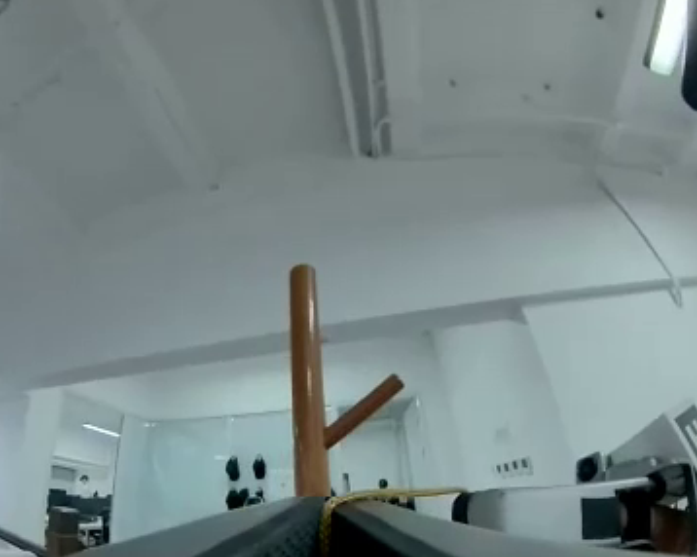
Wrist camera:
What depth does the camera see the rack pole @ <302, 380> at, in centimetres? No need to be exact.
Approx. 26cm.
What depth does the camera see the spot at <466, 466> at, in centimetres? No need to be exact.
Approx. 211cm.
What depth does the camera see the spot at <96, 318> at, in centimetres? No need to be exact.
Approx. 159cm.
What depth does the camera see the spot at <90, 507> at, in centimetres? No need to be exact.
Approx. 310cm.
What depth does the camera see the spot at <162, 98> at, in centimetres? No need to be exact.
Approx. 168cm.
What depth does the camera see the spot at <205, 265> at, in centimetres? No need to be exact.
Approx. 168cm.
